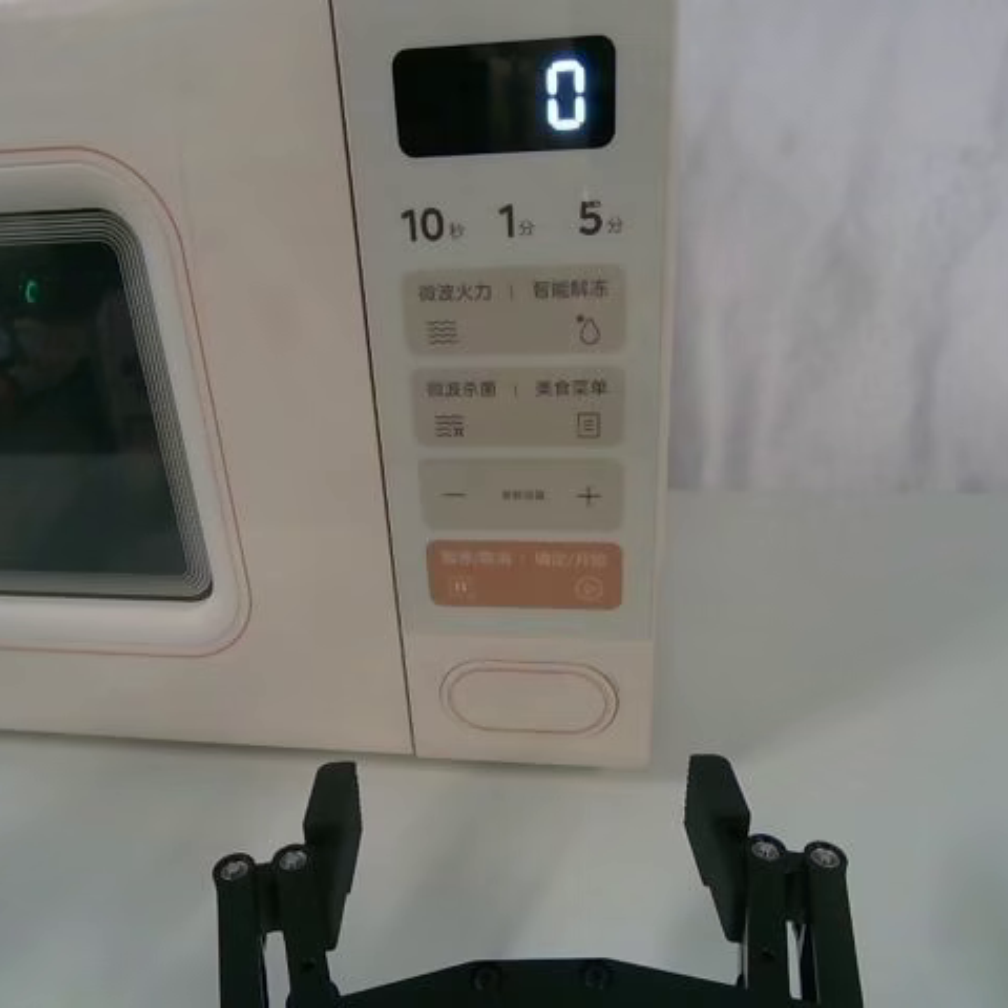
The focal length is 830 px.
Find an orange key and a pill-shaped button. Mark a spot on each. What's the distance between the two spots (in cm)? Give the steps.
Orange key: at (526, 574), depth ≈ 24.7 cm
Pill-shaped button: at (532, 700), depth ≈ 26.7 cm
Gap in the image plane ≈ 4.2 cm
Depth gap = 26.7 − 24.7 = 2.0 cm
Distance = √(gap in the image plane² + depth gap²) = √(4.2² + 2.0²) = 4.7 cm
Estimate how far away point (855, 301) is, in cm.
51.1
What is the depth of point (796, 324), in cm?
52.1
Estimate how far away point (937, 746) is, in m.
0.30
